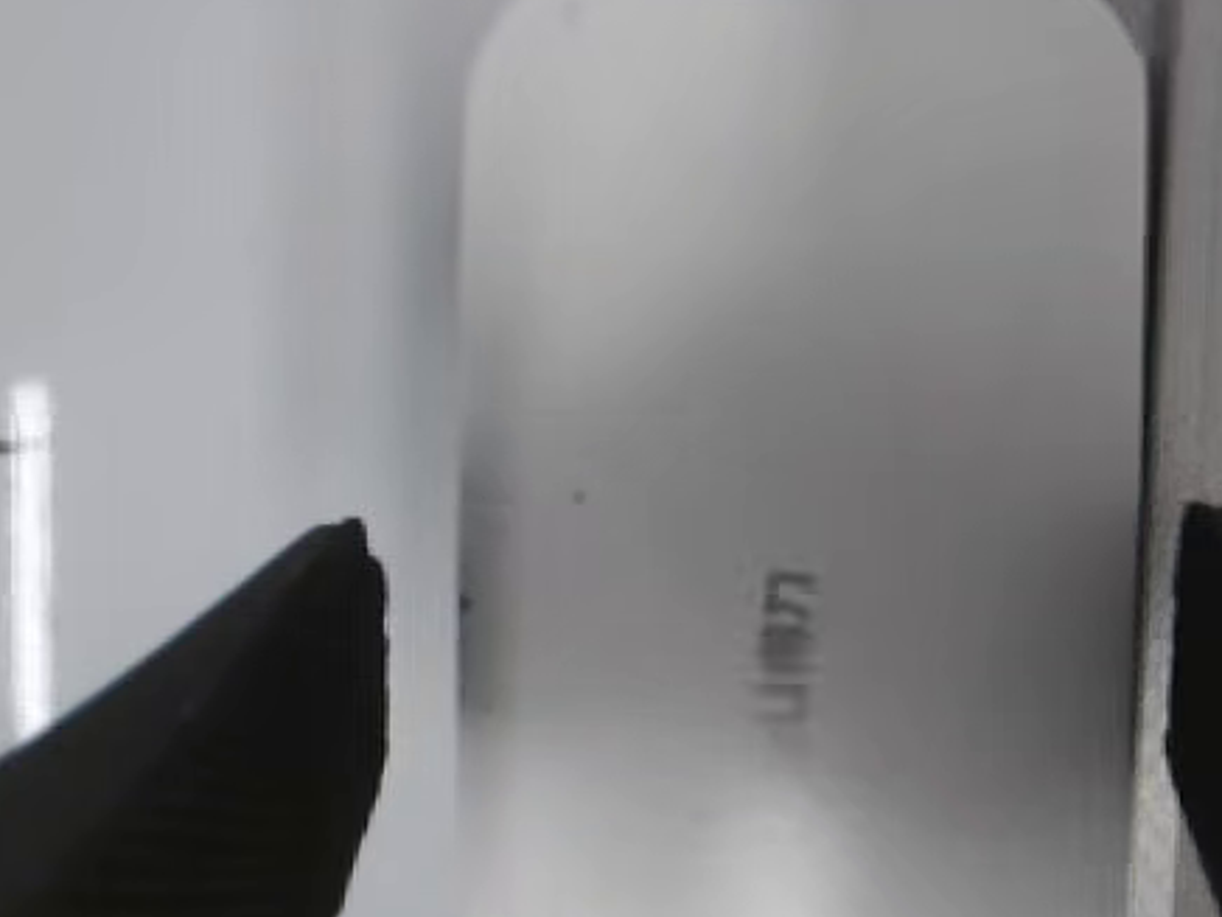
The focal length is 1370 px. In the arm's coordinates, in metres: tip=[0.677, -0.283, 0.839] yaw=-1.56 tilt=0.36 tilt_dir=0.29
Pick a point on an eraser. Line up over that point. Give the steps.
Eraser: at (794, 399)
Where the gripper would land: (800, 512)
Offset right in the picture ≈ 0.002 m
Offset up in the picture ≈ 0.018 m
Picture right, in the arm's axes = (cos(yaw), sin(yaw)) = (cos(-1.56), sin(-1.56)) = (0.011, -1.000)
Picture up, in the arm's axes = (-sin(yaw), cos(yaw)) = (1.000, 0.011)
Move = offset right · picture right + offset up · picture up = 0.002 · (0.011, -1.000) + 0.018 · (1.000, 0.011) = (0.018, -0.002) m
Target = tip + move = (0.677, -0.283) + (0.018, -0.002) = (0.695, -0.285) m
Distance to move = √(0.018² + (-0.002)²) = 0.018 m
Lined up already (within 0.02 m)? 0.018 < 0.02, so yes
